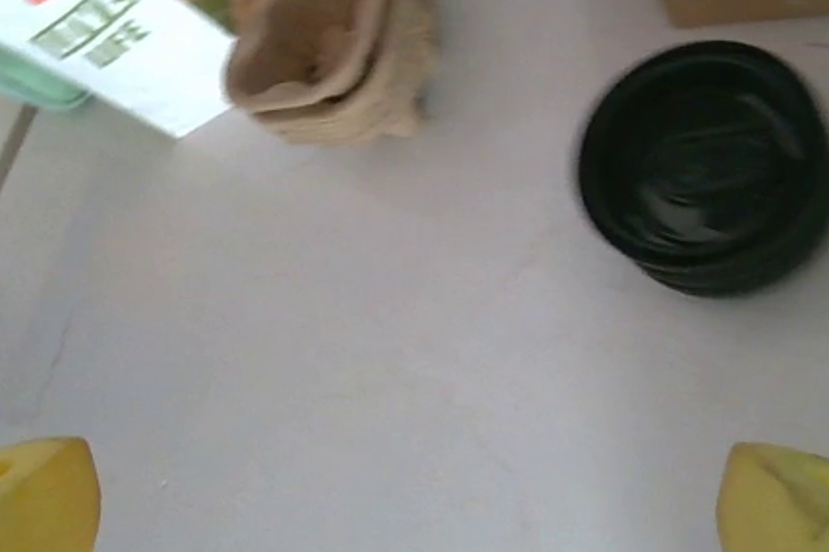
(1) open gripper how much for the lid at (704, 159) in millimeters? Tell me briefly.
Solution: The estimated width of the lid at (704, 159) is 85 mm.
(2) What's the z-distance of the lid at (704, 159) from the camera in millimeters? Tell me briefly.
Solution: The lid at (704, 159) appears at a camera distance of 291 mm.
